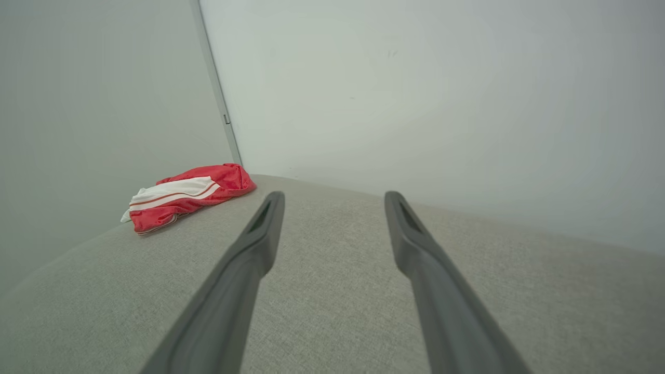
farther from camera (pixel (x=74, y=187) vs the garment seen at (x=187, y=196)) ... pixel (x=74, y=187)
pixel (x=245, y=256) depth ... 0.078m
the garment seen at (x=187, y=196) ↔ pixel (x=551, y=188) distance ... 0.687m
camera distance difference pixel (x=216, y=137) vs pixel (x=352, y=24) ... 0.370m
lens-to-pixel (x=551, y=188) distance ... 0.470m
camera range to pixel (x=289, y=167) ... 0.890m
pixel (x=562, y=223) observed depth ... 0.480m
